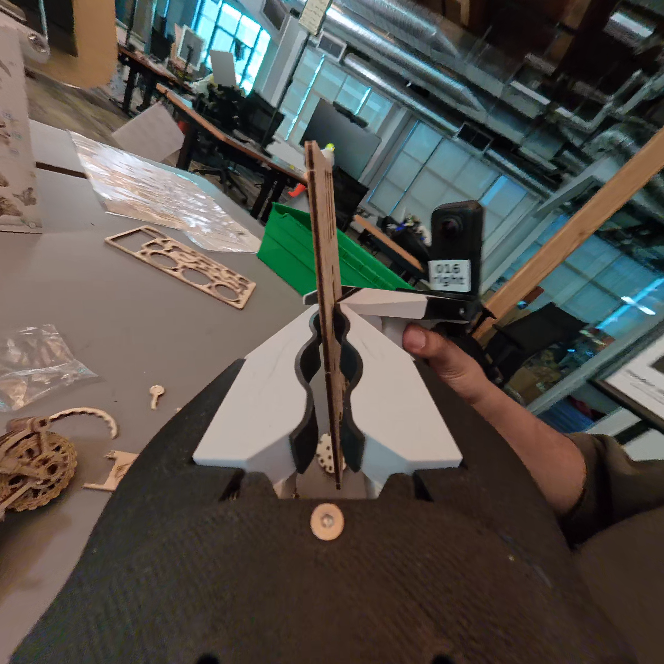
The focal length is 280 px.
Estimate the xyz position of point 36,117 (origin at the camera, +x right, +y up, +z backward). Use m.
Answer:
(-2.225, 1.616, -2.097)

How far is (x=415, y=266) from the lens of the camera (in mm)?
1613

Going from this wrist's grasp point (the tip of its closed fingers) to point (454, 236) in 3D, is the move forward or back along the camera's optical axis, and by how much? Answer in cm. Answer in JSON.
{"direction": "forward", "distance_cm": 9.7}

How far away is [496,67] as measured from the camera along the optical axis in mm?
3497

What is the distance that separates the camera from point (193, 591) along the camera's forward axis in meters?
0.042

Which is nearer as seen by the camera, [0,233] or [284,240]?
[0,233]

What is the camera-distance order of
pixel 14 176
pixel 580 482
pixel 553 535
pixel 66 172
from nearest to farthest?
1. pixel 553 535
2. pixel 14 176
3. pixel 580 482
4. pixel 66 172

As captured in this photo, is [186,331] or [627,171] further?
[627,171]

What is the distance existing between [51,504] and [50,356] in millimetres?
101

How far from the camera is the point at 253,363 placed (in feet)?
0.304

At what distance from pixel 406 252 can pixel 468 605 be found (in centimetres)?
171.0

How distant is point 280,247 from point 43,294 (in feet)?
1.085

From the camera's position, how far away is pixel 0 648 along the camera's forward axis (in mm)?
104

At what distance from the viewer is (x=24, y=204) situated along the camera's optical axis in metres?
0.255

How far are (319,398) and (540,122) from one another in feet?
17.892

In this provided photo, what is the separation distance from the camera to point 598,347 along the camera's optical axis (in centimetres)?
405.4

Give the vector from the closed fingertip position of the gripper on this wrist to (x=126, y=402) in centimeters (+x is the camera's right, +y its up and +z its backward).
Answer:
(-14.5, -6.4, -4.4)

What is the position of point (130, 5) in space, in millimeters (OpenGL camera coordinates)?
(-2943, 4785, -4077)

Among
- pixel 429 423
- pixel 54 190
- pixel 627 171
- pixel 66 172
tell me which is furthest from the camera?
pixel 627 171

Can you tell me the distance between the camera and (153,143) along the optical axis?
211.5cm

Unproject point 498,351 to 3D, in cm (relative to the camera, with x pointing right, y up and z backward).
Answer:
(117.5, -14.0, -196.6)

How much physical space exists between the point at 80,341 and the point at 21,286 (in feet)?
0.224

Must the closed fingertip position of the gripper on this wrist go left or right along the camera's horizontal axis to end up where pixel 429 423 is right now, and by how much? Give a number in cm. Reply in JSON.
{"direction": "right", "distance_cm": 2.6}

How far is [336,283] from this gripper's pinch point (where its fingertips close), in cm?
1.3

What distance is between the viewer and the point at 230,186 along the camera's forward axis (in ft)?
11.839

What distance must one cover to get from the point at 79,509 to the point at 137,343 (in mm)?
129

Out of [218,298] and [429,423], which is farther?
[218,298]
